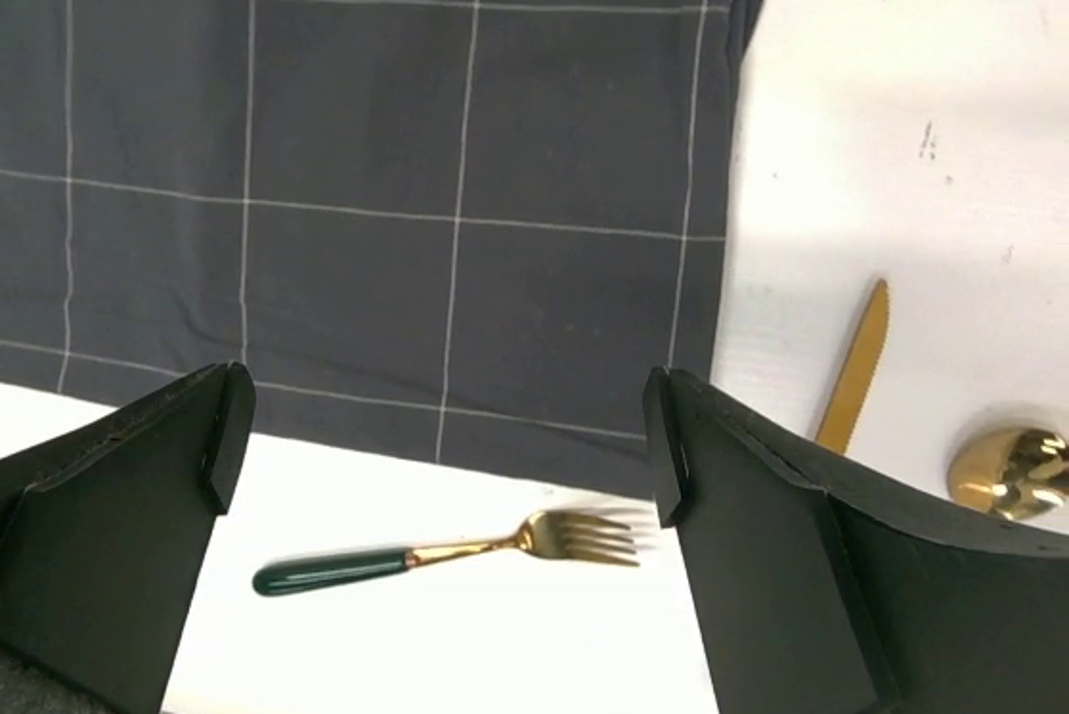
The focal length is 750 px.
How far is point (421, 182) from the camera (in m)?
0.324
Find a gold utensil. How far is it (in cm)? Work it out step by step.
Position in the image: (553, 533)
Edge pixels: (268, 565), (630, 535)
Span in pixels = sqrt((630 - 268)^2 + (565 - 535)^2) = 363 px
True span ≈ 17.9 cm
Depth = focal length * true span / span in pixels = 750 * 17.9 / 363 = 37.0 cm
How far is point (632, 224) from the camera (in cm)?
30.9
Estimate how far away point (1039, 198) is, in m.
0.282
